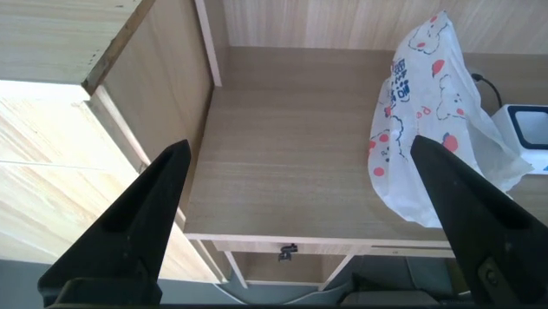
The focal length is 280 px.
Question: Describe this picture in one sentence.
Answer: A gripper with two black fingers is held above a wooden surface where a printed plastic bag lies near a white device with a dark top.

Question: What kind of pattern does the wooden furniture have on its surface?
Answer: It has a light wood grain with fine streaks.

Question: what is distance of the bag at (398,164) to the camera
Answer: Roughly 432 mm.

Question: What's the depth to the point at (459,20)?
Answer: I'd estimate 615 mm.

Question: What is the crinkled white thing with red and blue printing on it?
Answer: A plastic bag

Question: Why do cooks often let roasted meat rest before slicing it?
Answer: Resting helps the meat hold on to more of its juices when it is cut.

